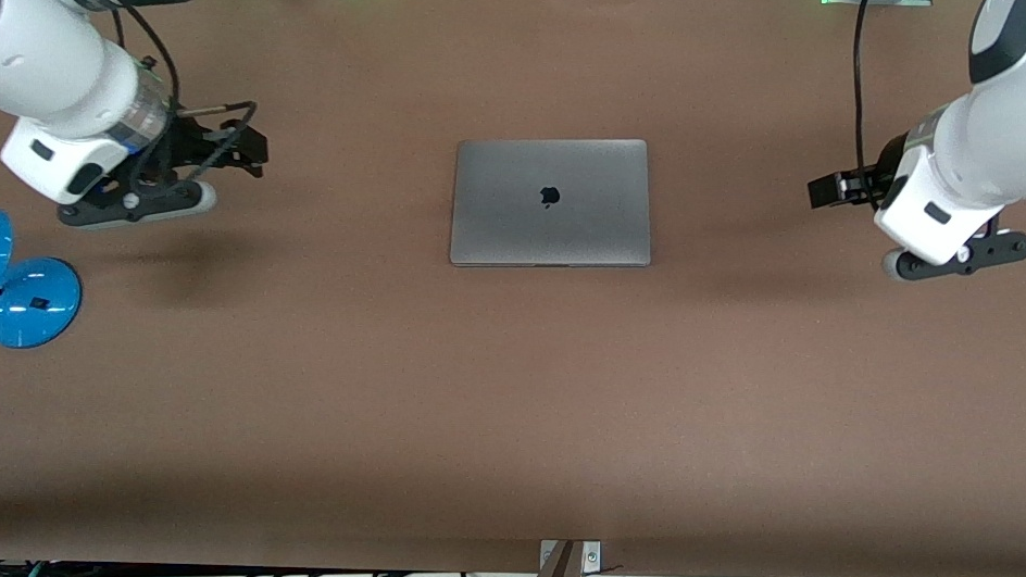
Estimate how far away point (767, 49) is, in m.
1.215
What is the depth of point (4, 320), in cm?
103.1
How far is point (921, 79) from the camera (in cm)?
119.4
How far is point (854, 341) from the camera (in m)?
1.052
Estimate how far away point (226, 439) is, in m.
1.008
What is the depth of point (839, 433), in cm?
101.1
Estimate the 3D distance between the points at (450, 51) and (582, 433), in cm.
66.9
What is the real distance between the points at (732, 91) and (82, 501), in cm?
114.4
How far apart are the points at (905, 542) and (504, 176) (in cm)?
77.8
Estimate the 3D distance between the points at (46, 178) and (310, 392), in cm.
53.7
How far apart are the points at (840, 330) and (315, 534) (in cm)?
80.1
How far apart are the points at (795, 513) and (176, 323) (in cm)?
94.2
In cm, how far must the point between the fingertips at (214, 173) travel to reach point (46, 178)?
21.4
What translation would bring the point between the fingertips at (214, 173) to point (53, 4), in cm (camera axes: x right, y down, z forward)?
4.3, -8.9, -29.5
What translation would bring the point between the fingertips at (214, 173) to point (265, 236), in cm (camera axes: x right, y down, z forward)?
-9.0, 6.9, 32.8
